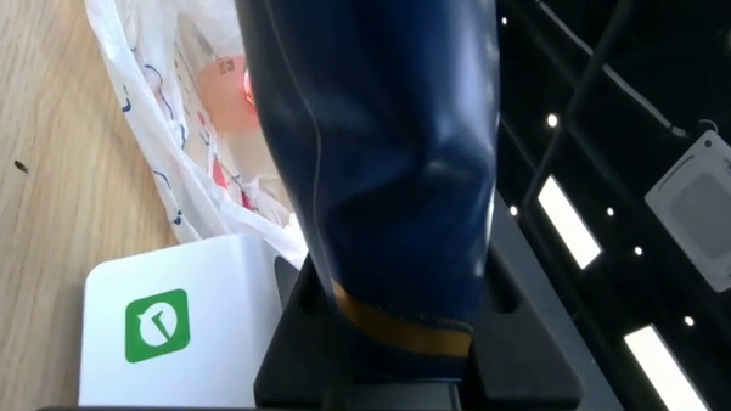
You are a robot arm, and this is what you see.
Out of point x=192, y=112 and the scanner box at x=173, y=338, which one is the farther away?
Point x=192, y=112.
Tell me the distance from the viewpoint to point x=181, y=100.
30.2cm.
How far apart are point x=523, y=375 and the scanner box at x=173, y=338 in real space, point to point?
9.5cm.
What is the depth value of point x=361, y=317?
6.6cm.
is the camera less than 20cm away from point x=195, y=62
No.
